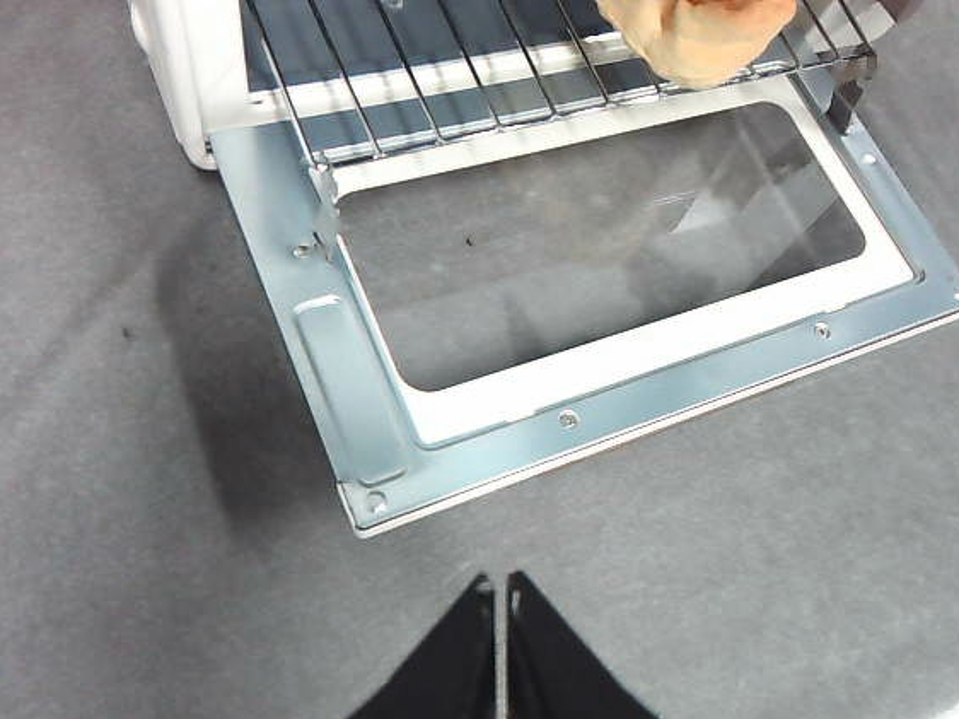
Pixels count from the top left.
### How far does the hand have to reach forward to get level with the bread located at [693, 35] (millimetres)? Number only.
196

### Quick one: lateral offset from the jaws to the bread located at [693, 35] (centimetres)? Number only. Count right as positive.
+6.9

